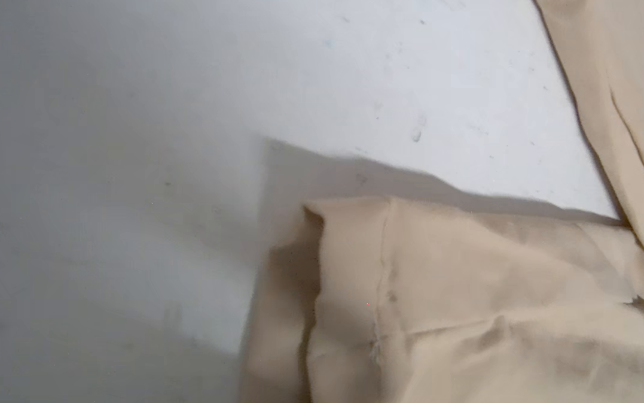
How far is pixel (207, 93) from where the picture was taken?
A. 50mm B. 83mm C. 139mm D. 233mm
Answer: B
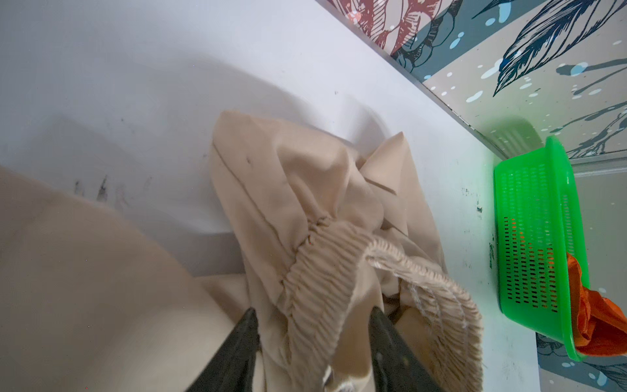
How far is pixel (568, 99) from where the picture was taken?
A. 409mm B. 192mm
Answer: A
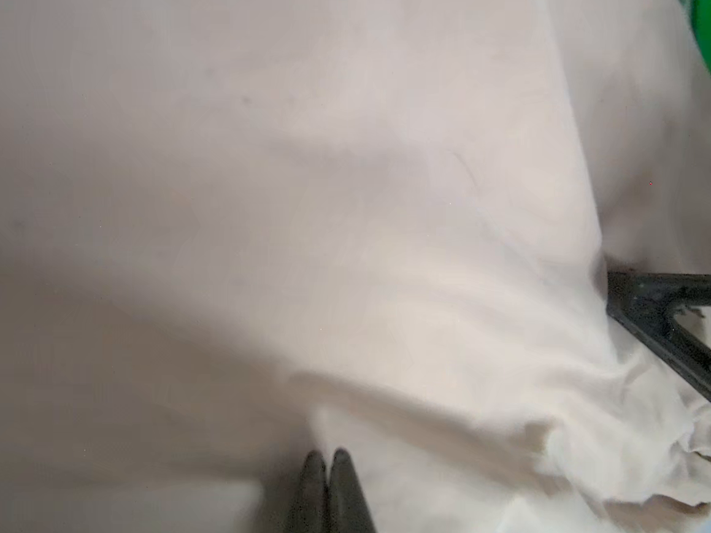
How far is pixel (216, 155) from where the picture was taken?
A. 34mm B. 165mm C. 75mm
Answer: C
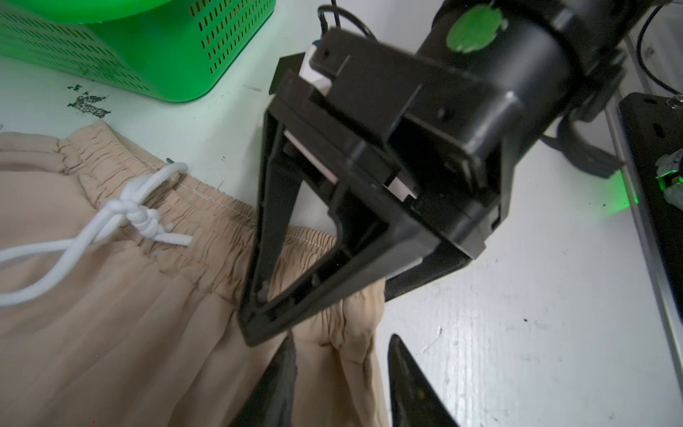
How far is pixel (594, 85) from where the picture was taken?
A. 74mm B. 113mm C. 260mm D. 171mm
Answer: A
